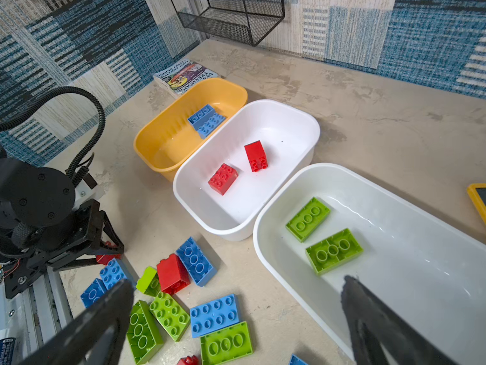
Query: Would choosing the lime green lego at (171,316) be an error if the request was for whichever of the lime green lego at (171,316) and the lime green studded plastic brick at (339,247) is further right in the image?
Result: yes
Query: Would shoving the lime green studded plastic brick at (339,247) rightward bring it closer to the middle of the picture?
Result: no
Query: Which has less clearance from the photo's bottom edge, the lime green studded plastic brick at (339,247) or the lime green lego at (171,316)?
Result: the lime green lego
